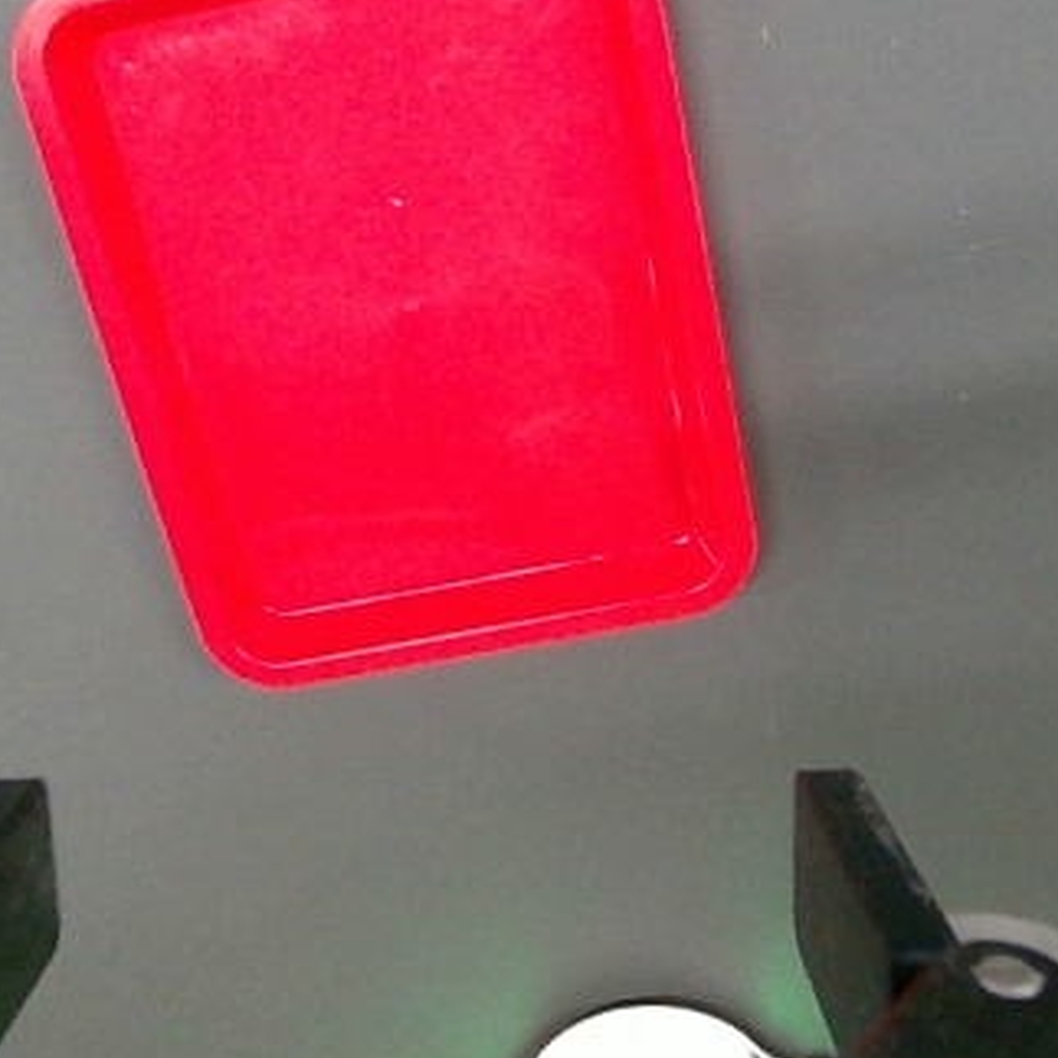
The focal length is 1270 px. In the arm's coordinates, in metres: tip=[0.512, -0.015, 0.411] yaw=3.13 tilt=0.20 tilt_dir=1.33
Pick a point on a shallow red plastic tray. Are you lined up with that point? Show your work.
Shallow red plastic tray: pixel (371, 168)
Going straight down, the gripper lands at: (527, 251)
Offset right in the picture ≈ -0.067 m
Offset up in the picture ≈ 0.037 m
Picture right, in the arm's axes = (cos(yaw), sin(yaw)) = (cos(3.13), sin(3.13)) = (-1.000, 0.012)
Picture up, in the arm's axes = (-sin(yaw), cos(yaw)) = (-0.012, -1.000)
Move = offset right · picture right + offset up · picture up = -0.067 · (-1.000, 0.012) + 0.037 · (-0.012, -1.000) = (0.067, -0.038) m
Target = tip + move = (0.512, -0.015) + (0.067, -0.038) = (0.579, -0.053) m
Length of the move = √(0.067² + (-0.038)²) = 0.077 m
Lined up (within 0.02 m)? 0.077 ≥ 0.02, so no
